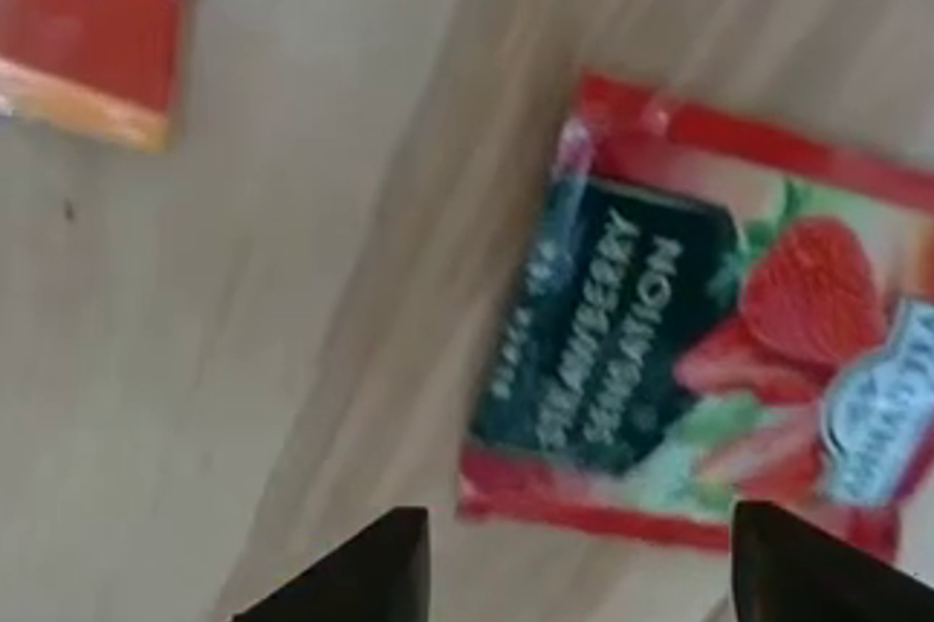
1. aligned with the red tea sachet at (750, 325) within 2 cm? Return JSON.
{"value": false}
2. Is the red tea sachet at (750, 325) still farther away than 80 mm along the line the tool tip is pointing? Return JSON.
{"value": false}
